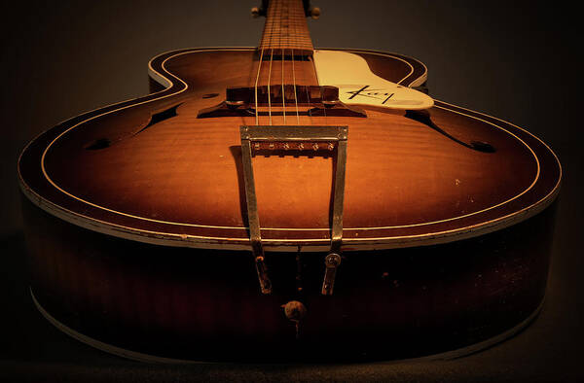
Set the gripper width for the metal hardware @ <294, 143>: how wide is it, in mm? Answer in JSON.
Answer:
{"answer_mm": 74}
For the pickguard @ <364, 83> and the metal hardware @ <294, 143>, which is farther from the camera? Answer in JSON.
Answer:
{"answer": "pickguard"}
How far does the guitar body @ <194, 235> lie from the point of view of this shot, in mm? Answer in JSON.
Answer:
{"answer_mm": 686}
